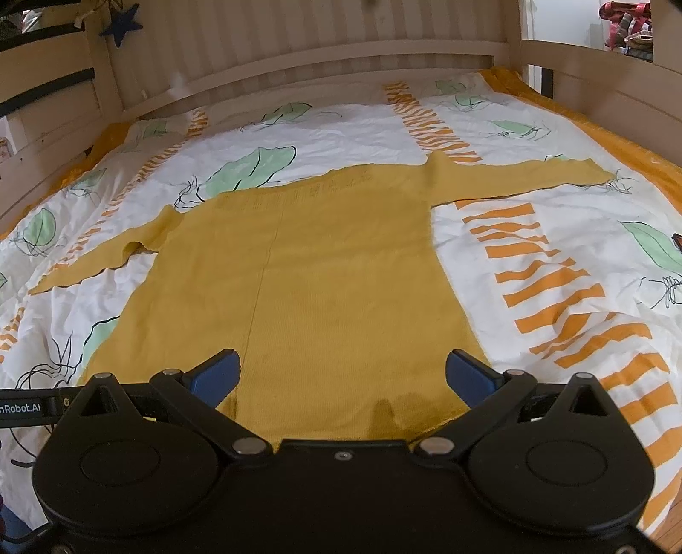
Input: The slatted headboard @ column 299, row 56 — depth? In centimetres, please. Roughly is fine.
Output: 102cm.
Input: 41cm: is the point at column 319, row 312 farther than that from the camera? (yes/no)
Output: No.
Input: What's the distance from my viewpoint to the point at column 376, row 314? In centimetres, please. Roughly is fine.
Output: 25cm.
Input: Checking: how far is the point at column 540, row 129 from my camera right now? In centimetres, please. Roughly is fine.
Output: 55cm.
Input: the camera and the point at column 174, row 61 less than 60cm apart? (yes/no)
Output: No.
